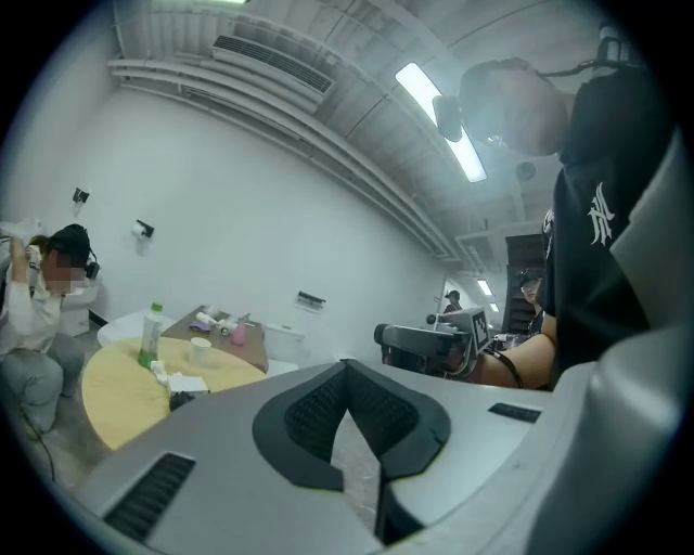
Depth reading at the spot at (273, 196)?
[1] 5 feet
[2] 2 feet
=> [1] 5 feet
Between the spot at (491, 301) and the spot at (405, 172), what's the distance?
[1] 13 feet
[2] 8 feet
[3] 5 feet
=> [1] 13 feet
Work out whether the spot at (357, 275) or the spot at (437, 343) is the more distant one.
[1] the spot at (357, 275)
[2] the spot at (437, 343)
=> [1] the spot at (357, 275)
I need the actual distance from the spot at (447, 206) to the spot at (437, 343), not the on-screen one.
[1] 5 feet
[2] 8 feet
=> [2] 8 feet
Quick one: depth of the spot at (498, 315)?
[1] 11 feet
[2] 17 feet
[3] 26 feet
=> [1] 11 feet
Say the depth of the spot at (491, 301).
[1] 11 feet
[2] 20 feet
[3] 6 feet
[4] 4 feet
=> [1] 11 feet
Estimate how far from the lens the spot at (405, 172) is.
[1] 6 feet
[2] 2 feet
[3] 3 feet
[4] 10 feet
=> [1] 6 feet
